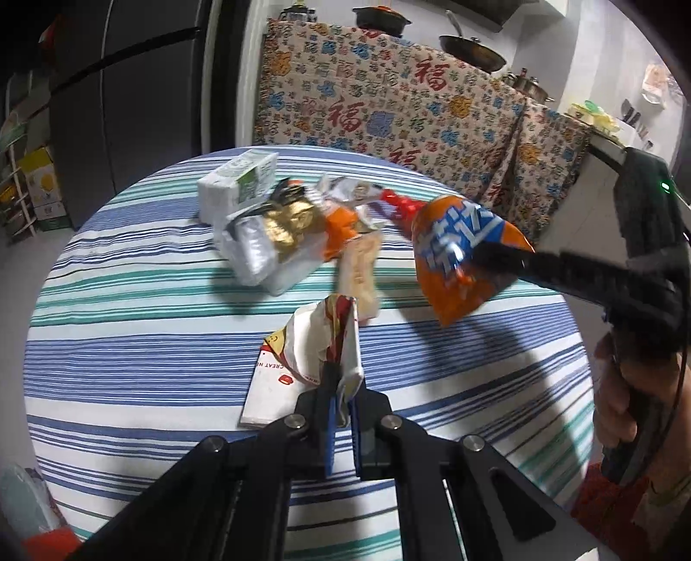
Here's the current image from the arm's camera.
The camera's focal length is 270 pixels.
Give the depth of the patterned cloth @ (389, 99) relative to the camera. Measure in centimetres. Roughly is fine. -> About 68 cm.
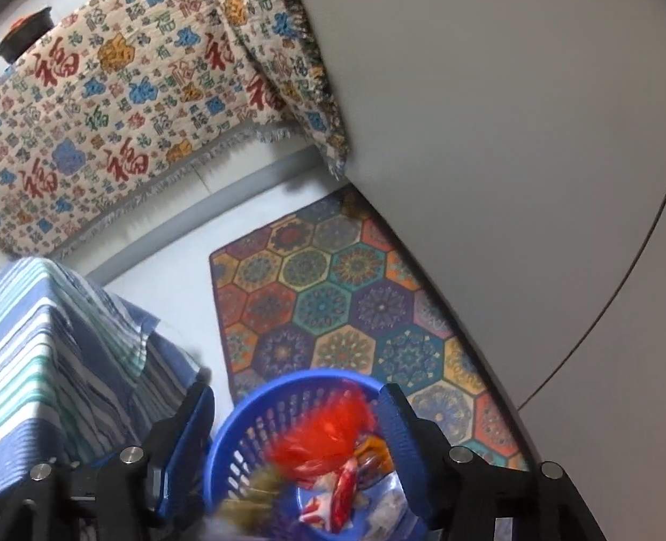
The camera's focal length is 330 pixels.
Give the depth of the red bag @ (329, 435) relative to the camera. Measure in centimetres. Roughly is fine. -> About 43 cm.
